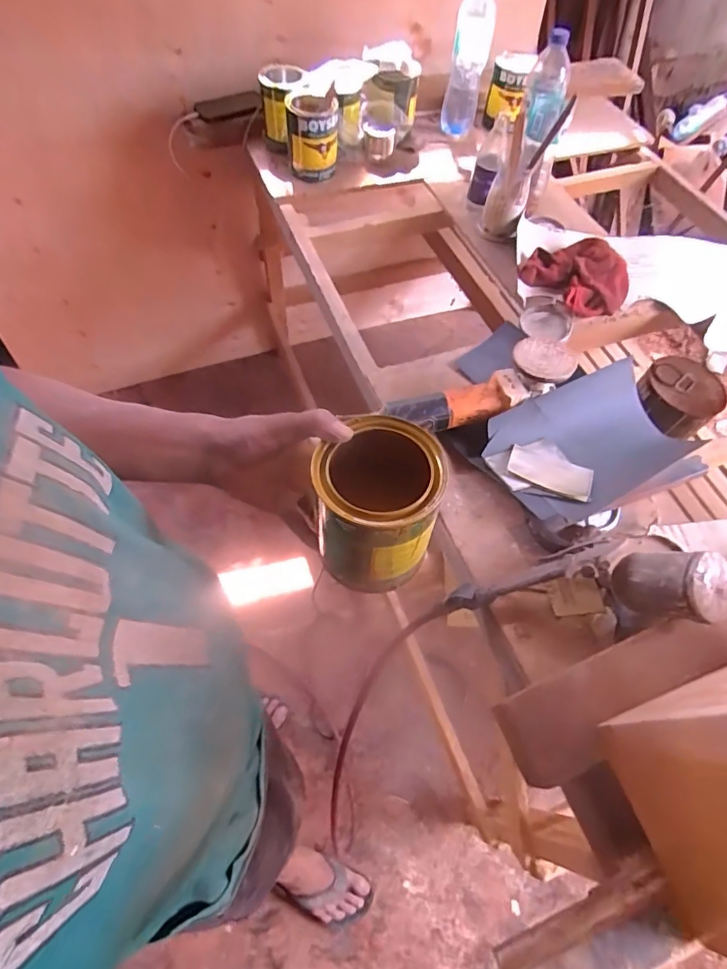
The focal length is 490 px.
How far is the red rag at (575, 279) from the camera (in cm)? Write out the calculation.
Endpoints: (518, 276), (628, 276)
Real span ≈ 20.6 cm
Span in the image = 628 − 518 = 110 px
Distance = focal length × real span ÷ span in the image = 490 × 20.6 ÷ 110 = 91.8 cm
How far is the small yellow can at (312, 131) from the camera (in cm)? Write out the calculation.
Endpoints: (312, 94), (312, 182)
Real span ≈ 17.7 cm
Span in the image = 182 − 94 = 88 px
Distance = focal length × real span ÷ span in the image = 490 × 17.7 ÷ 88 = 98.6 cm
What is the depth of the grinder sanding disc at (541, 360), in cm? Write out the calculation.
Endpoints: (512, 353), (577, 366)
Real span ≈ 9.5 cm
Span in the image = √((577 − 512)² + (366 − 353)²) = 66 px
Distance = focal length × real span ÷ span in the image = 490 × 9.5 ÷ 66 = 70.5 cm
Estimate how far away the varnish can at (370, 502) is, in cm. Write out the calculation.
Endpoints: (378, 414), (378, 593)
Real span ≈ 15.4 cm
Span in the image = 593 − 414 = 179 px
Distance = focal length × real span ÷ span in the image = 490 × 15.4 ÷ 179 = 42.2 cm
